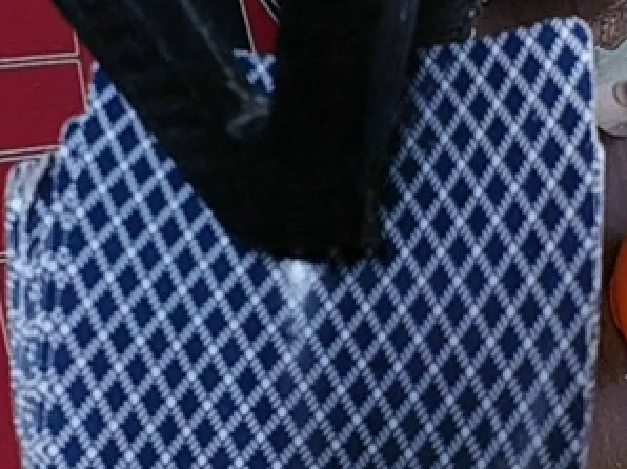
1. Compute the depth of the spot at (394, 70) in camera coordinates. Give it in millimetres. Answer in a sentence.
In this image, the depth of the spot at (394, 70) is roughly 61 mm.
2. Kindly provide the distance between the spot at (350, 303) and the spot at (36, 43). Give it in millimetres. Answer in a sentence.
The vector from the spot at (350, 303) to the spot at (36, 43) has a length of 232 mm.
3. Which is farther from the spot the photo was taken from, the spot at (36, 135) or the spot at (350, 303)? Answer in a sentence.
Depth comparison of the spot at (36, 135) and the spot at (350, 303): the farther is the spot at (36, 135).
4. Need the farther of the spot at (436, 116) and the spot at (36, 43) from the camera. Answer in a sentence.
Between the spot at (436, 116) and the spot at (36, 43), the greater distance from the camera belongs to the spot at (36, 43).
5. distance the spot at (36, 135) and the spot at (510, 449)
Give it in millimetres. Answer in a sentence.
The vector from the spot at (36, 135) to the spot at (510, 449) has a length of 229 mm.
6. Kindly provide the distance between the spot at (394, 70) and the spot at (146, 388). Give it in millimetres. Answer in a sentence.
The spot at (394, 70) and the spot at (146, 388) are 39 mm apart.
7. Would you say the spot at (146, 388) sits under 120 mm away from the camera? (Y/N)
Y
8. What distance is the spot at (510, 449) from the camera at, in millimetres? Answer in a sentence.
The camera sees the spot at (510, 449) at a depth of 68 mm.
